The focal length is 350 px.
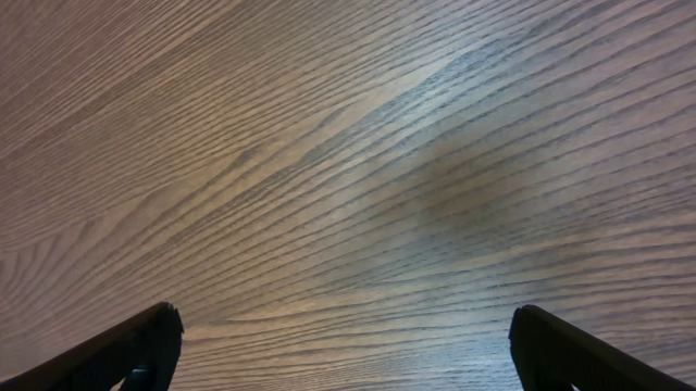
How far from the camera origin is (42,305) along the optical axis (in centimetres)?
35.8

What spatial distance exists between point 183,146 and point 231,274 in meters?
0.11

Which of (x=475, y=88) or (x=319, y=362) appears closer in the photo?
(x=475, y=88)

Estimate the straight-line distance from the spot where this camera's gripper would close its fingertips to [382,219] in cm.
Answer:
14.5

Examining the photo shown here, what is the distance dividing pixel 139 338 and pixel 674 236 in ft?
0.82

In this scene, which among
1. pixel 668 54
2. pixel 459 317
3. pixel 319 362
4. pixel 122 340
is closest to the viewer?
pixel 122 340

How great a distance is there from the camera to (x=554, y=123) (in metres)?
0.20

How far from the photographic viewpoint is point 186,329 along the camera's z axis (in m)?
0.30

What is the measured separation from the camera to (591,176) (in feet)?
0.65

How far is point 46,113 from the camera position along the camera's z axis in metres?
0.32

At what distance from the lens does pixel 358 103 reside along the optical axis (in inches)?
9.06

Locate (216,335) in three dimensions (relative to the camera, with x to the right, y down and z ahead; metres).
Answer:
(-0.107, 0.119, 0.295)

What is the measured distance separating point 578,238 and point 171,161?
290 millimetres

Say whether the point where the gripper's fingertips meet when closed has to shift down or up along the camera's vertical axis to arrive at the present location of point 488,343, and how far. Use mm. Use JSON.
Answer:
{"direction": "down", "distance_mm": 63}

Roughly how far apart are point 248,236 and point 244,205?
0.078ft

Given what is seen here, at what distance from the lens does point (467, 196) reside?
21.8 cm

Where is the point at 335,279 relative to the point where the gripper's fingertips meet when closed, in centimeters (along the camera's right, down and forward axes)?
(-0.6, 2.7, 15.9)

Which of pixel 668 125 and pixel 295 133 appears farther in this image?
pixel 295 133

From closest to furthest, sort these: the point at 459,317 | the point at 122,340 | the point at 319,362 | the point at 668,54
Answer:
the point at 122,340
the point at 668,54
the point at 459,317
the point at 319,362

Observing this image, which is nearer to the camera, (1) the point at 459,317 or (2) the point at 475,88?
(2) the point at 475,88

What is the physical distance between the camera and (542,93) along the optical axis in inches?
7.79

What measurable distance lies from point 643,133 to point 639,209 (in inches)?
1.63

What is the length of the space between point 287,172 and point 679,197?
229mm

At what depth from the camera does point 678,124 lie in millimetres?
181

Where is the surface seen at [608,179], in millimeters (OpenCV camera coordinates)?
(147, -8, 194)

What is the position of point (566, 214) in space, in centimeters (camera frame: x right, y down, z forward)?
(12.8, 1.2, 20.3)

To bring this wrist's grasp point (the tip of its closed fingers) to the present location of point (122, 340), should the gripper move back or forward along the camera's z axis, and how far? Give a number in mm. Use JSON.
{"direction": "back", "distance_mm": 23}
